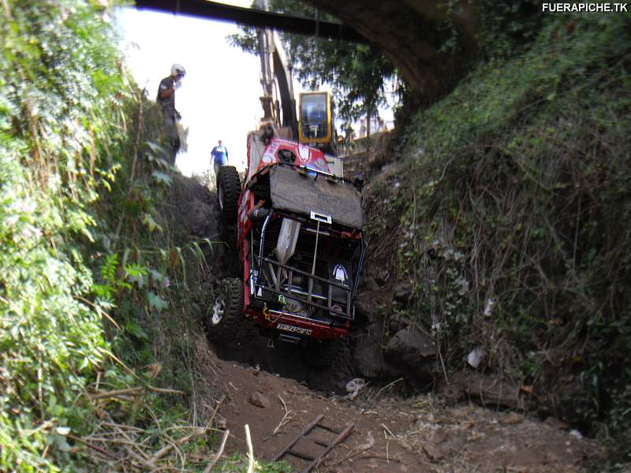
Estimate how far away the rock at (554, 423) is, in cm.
661.7
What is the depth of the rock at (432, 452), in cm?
659.4
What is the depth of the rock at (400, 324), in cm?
885.2
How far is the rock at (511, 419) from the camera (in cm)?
685.9
